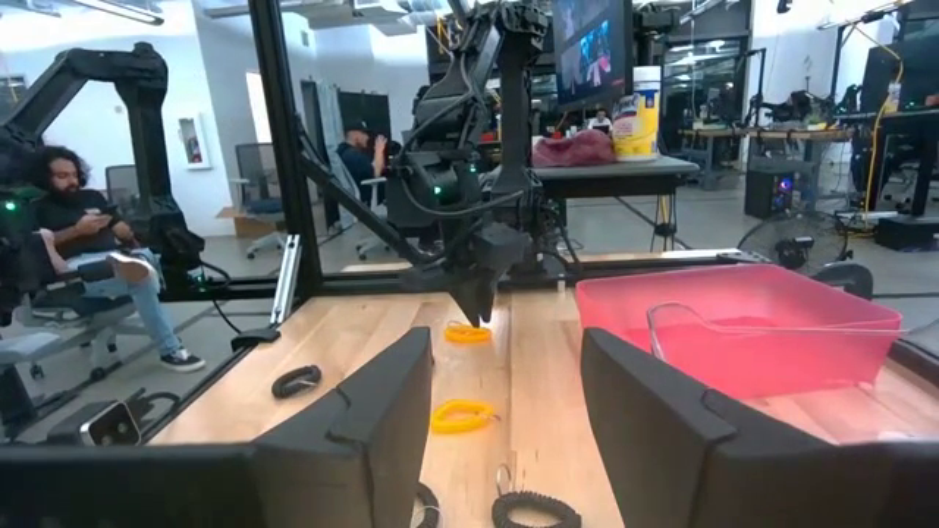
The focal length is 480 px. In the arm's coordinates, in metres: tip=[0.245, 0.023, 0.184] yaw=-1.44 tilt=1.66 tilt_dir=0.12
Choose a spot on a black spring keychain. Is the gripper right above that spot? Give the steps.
Black spring keychain: pixel (517, 499)
Going straight down, the gripper lands: below the image
Gap right in the image: about 0.014 m
Gap up in the image: about 0.176 m
Image right, in the arm's axes = (cos(yaw), sin(yaw)) = (cos(-1.44), sin(-1.44)) = (0.130, -0.991)
Image up, in the arm's axes = (-sin(yaw), cos(yaw)) = (0.991, 0.130)
Move = gap right * image right + gap up * image up = 0.014 * (0.130, -0.991) + 0.176 * (0.991, 0.130) = (0.176, 0.009) m
Goal = tip + move = (0.245, 0.023) + (0.176, 0.009) = (0.421, 0.032) m
Distance to move = sqrt(0.176^2 + 0.009^2) = 0.176 m
Lined up (within 0.02 m)? 0.176 >= 0.02, so no
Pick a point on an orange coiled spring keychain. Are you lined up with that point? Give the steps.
Orange coiled spring keychain: pixel (477, 411)
Going straight down, the gripper lands: below the image
Gap right in the image: about -0.011 m
Gap up in the image: about 0.289 m
Image right, in the arm's axes = (cos(yaw), sin(yaw)) = (cos(-1.44), sin(-1.44)) = (0.130, -0.991)
Image up, in the arm's axes = (-sin(yaw), cos(yaw)) = (0.991, 0.130)
Move = gap right * image right + gap up * image up = -0.011 * (0.130, -0.991) + 0.289 * (0.991, 0.130) = (0.285, 0.048) m
Goal = tip + move = (0.245, 0.023) + (0.285, 0.048) = (0.530, 0.071) m
Distance to move = sqrt(0.285^2 + 0.048^2) = 0.289 m
Lined up (within 0.02 m)? 0.289 >= 0.02, so no
